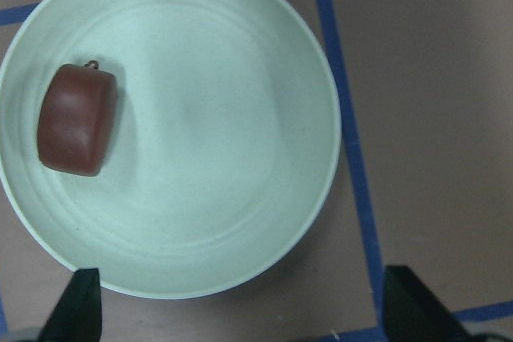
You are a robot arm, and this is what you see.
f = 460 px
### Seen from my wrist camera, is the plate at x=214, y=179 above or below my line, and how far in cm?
up by 0.2 cm

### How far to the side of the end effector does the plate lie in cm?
left by 0.5 cm

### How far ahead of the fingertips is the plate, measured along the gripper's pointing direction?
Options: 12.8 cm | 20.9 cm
12.8 cm

